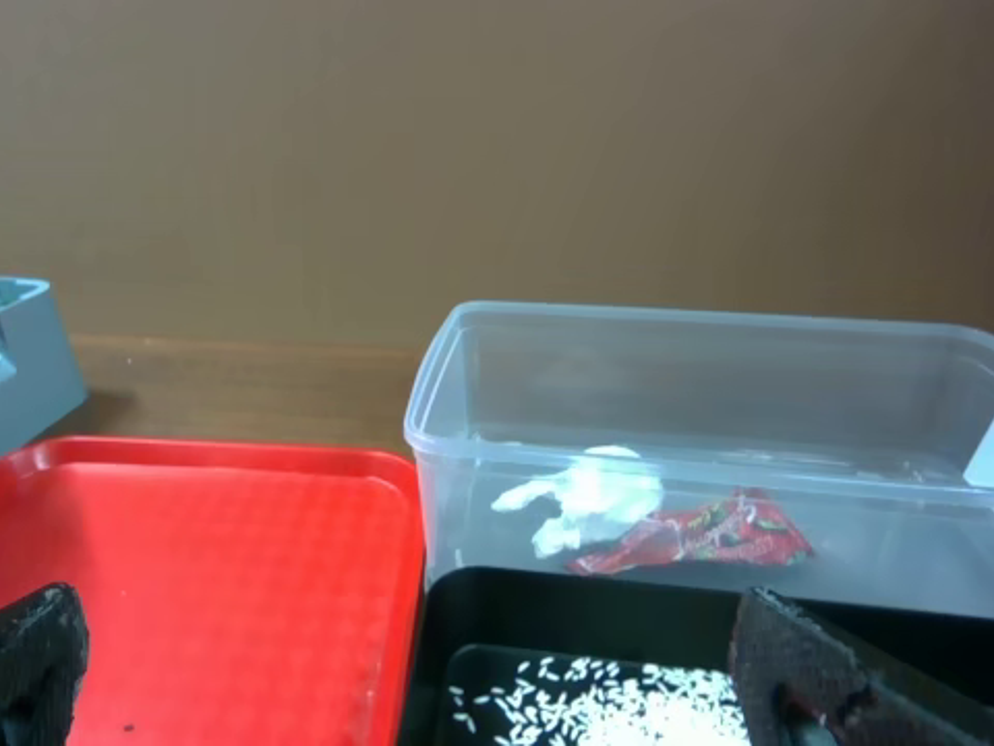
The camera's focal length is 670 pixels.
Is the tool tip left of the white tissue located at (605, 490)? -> yep
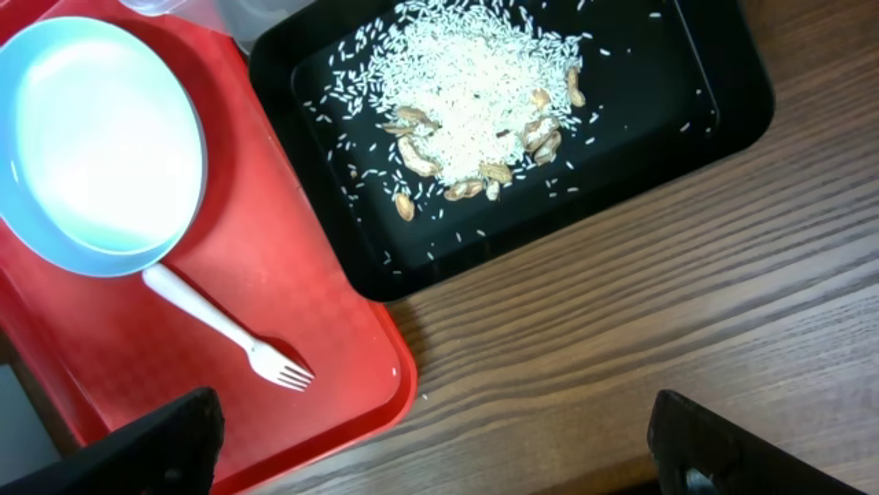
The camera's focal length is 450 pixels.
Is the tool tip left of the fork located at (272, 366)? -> nope
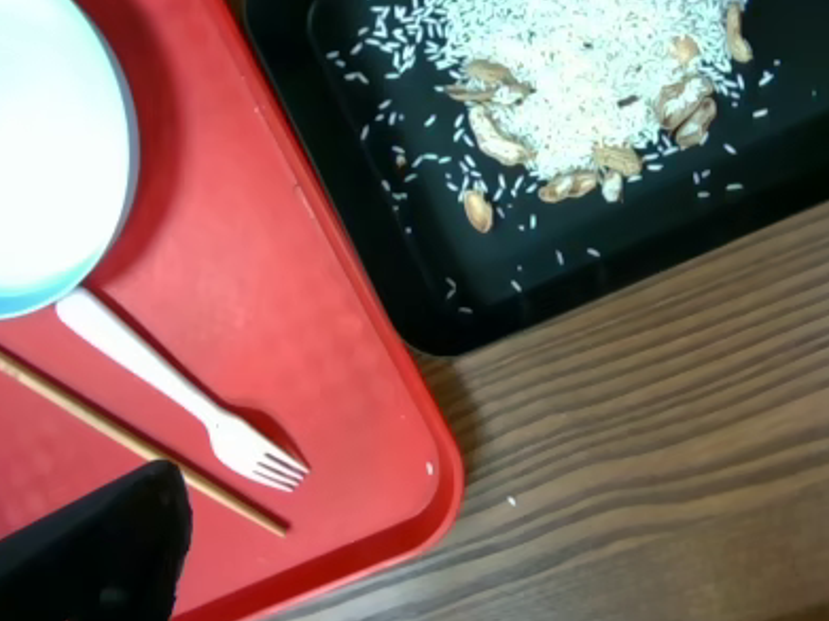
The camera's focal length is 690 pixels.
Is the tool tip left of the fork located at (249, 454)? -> nope
